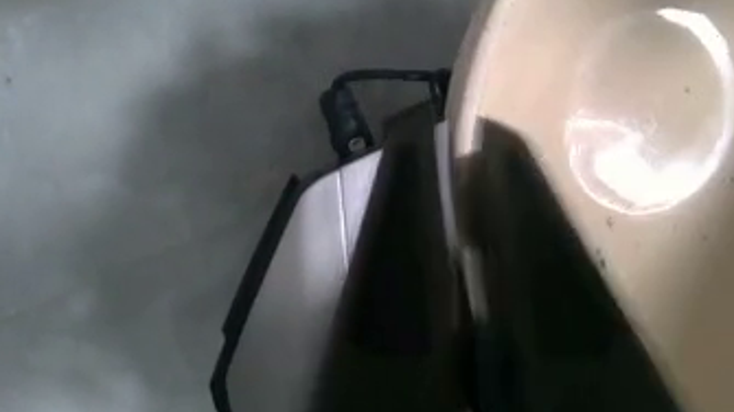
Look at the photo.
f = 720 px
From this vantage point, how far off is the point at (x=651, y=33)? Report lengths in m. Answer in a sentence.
The point at (x=651, y=33) sits 0.170 metres from the camera.

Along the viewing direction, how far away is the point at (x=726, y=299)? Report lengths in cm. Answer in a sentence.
The point at (x=726, y=299) appears at a camera distance of 17.6 centimetres.

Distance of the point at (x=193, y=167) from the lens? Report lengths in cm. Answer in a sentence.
Along the camera's viewing axis, the point at (x=193, y=167) is 66.1 centimetres out.

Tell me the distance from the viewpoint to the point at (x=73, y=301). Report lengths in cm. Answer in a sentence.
Measured from the camera, the point at (x=73, y=301) is 66.7 centimetres away.

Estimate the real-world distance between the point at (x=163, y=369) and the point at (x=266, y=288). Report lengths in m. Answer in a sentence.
From the point at (x=163, y=369) to the point at (x=266, y=288) it is 0.255 metres.

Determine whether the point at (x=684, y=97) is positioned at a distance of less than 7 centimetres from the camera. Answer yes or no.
No.

